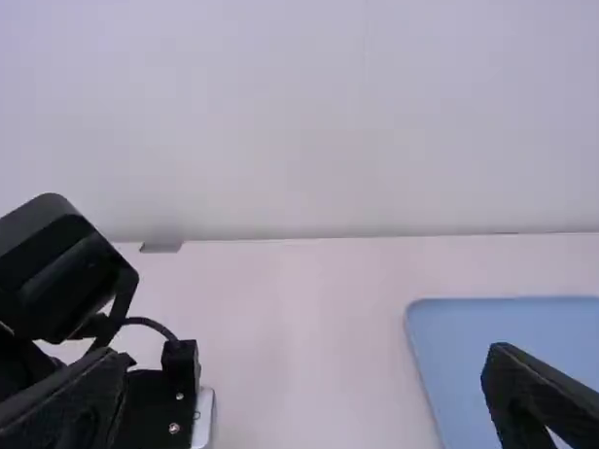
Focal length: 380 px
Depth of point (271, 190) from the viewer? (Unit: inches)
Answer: 24
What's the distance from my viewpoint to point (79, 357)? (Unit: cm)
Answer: 43
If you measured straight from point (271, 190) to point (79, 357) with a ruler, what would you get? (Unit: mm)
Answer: 340
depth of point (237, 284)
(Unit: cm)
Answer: 53
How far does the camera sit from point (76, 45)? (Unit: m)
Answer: 0.50
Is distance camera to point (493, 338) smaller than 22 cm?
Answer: No.
